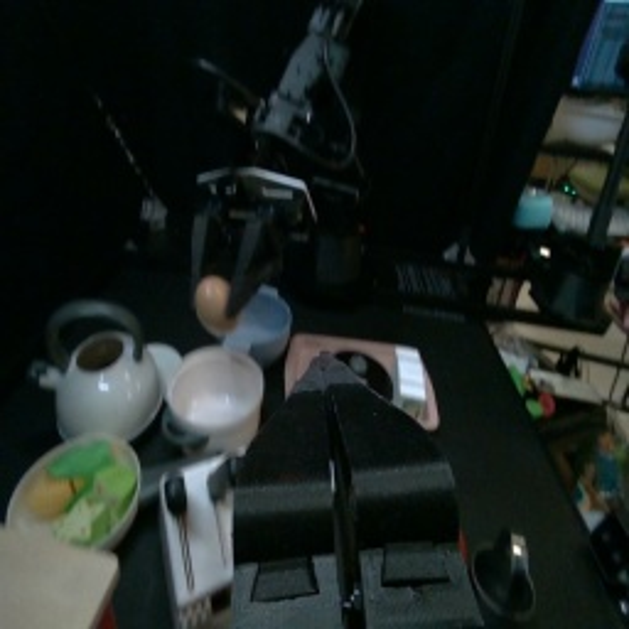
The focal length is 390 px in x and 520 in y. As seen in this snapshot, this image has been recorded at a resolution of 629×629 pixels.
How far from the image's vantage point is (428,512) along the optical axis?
7.1cm

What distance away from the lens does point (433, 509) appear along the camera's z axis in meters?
0.071

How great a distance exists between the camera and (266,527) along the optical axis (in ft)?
0.229
